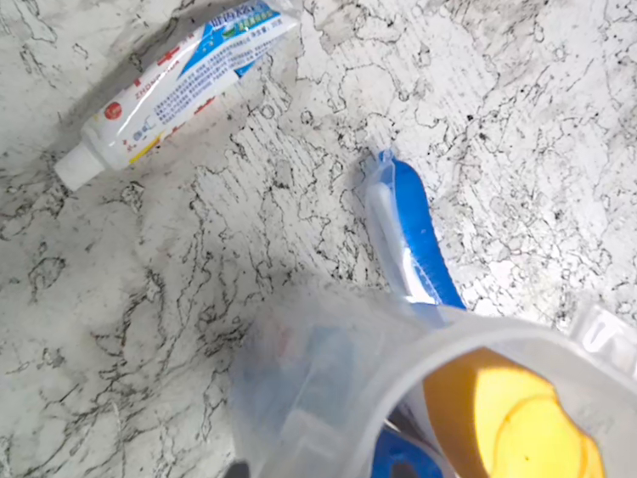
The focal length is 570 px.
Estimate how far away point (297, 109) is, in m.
0.221
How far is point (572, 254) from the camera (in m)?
0.245
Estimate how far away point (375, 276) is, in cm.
22.3
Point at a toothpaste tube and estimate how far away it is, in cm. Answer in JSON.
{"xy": [216, 53], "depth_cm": 20.3}
